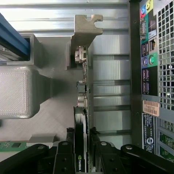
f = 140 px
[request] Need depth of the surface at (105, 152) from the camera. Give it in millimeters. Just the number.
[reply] 91
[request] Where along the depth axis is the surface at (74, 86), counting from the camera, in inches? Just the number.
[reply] 8.5
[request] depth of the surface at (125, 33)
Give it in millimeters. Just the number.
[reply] 228
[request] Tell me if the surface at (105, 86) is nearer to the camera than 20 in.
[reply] Yes
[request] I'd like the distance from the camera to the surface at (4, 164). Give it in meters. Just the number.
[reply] 0.074
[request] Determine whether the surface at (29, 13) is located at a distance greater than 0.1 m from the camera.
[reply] Yes
